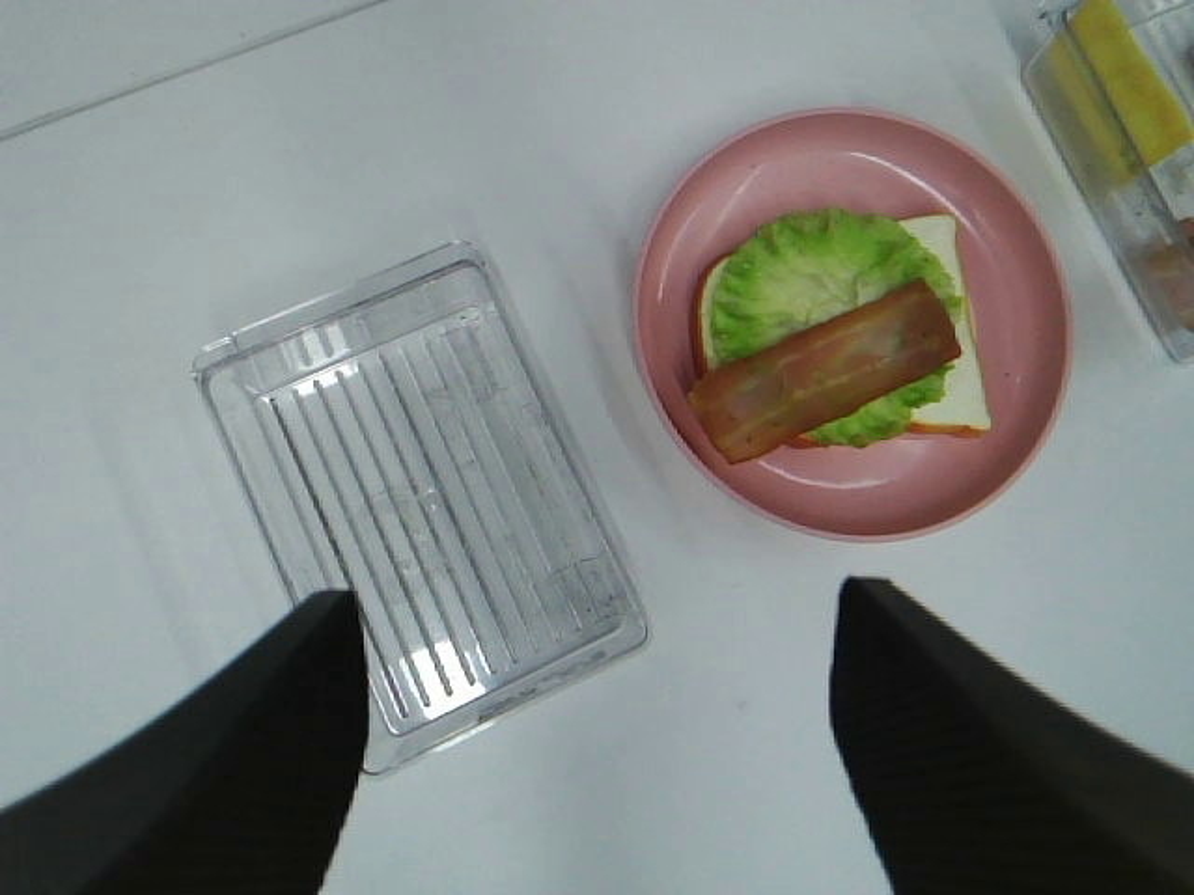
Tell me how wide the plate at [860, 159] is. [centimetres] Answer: About 20.8 centimetres across.
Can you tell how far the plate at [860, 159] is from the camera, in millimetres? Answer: It's 465 millimetres away.
